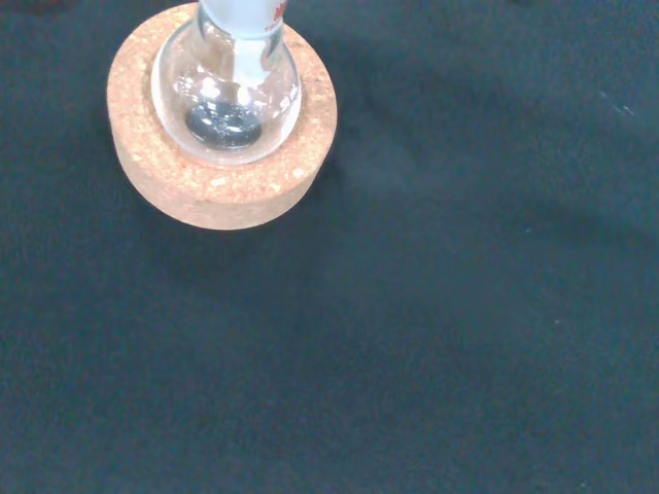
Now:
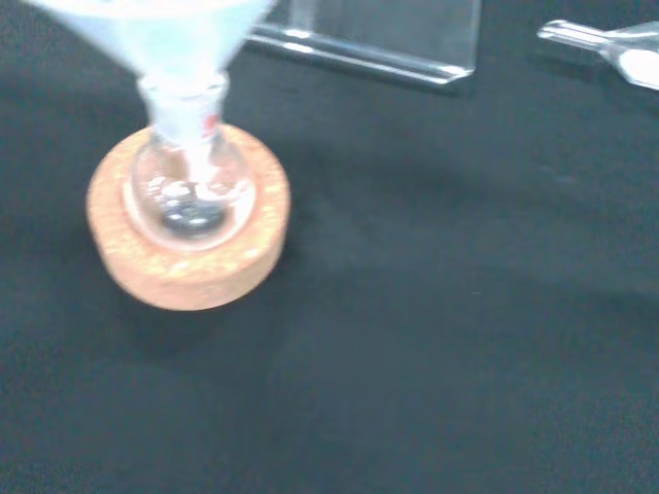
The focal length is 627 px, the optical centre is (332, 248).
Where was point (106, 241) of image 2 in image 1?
[129, 146]
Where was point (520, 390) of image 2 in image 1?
[564, 335]
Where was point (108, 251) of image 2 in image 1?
[132, 159]
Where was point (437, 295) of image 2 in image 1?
[484, 228]
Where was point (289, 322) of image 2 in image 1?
[327, 249]
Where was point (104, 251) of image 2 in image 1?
[127, 158]
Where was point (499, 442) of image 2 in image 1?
[541, 388]
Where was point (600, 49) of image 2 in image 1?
out of view
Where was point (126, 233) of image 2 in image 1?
[152, 137]
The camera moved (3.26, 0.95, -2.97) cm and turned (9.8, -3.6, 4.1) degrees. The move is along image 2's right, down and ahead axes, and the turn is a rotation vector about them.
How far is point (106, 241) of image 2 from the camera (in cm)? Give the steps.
Match in image 1: (129, 146)
Lens distortion: small
With the camera's turn undone = (129, 146) rotated by (-9.8, 3.6, -4.1) degrees = (171, 268)
Parallax in x = 171 - 106 = 65 px
Pixels from centre = 171 - 332 = -161 px
Depth = (focal length * move right - pixels from centre * move ahead) / parallax = (627 * 3.26 - (-161) * (-2.97)) / 65 = (2044.02 - 478.17) / 65 = 1565.85 / 65 = 24.1 cm
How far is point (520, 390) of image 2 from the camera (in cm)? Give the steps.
Match in image 1: (564, 335)
Lens distortion: small
With the camera's turn undone = (564, 335) rotated by (-9.8, 3.6, -4.1) degrees = (630, 432)
Parallax in x = 630 - 520 = 110 px
Pixels from centre = 630 - 332 = 298 px
Depth = (focal length * move right - pixels from centre * move ahead) / parallax = (627 * 3.26 - 298 * (-2.97)) / 110 = (2044.02 - (-885.06)) / 110 = 2929.08 / 110 = 26.6 cm
